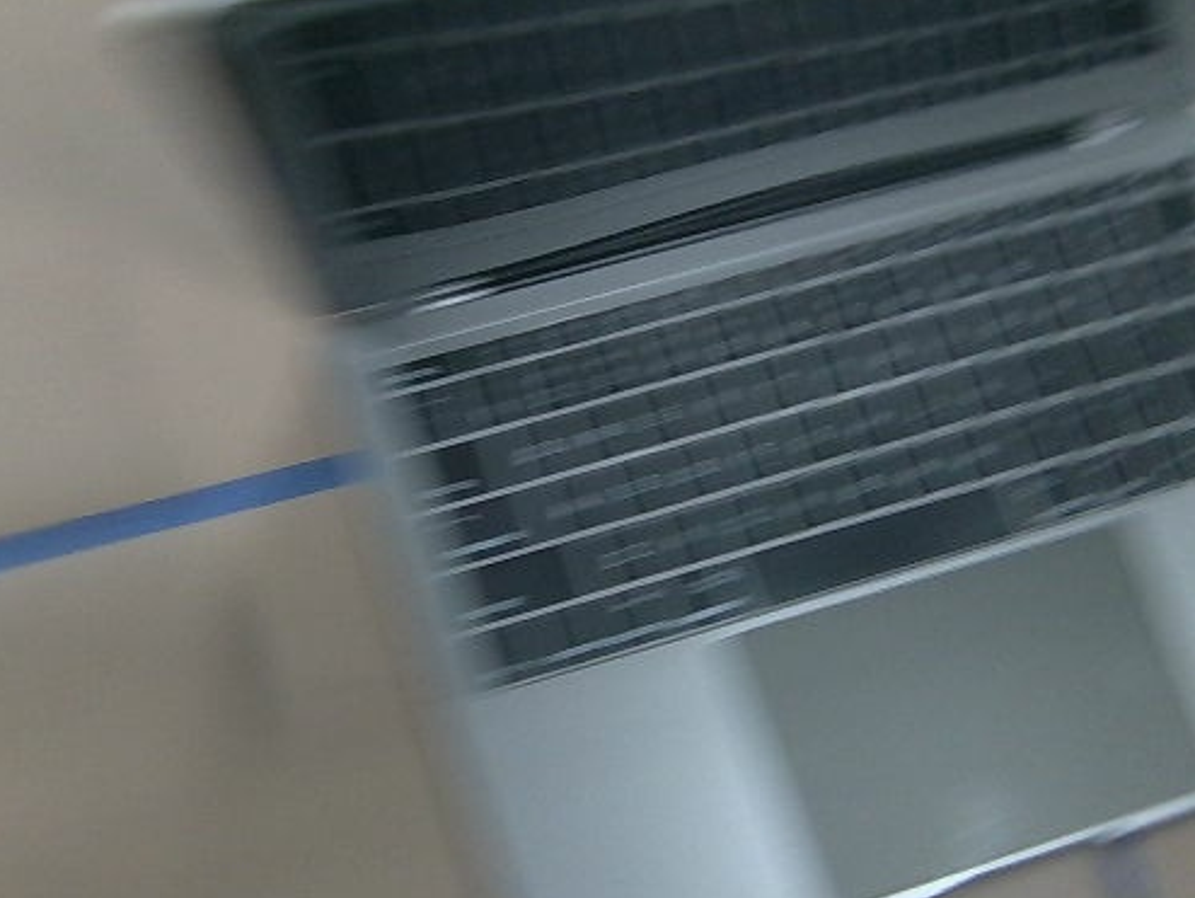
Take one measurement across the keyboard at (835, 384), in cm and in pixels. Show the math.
Real span ~ 10.2 cm
Endpoints: (800, 258), (889, 572)
Apparent span = sqrt((889 - 800)**2 + (572 - 258)**2) = 326 px
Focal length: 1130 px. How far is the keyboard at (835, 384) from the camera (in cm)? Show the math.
Distance = focal length * real span / apparent span = 1130 * 10.2 / 326 = 35.4 cm
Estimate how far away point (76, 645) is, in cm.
32.7
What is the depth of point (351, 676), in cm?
33.1
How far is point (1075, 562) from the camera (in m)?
0.347
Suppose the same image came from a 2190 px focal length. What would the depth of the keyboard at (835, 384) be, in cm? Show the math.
Distance = focal length * real span / apparent span = 2190 * 10.2 / 326 = 68.5 cm
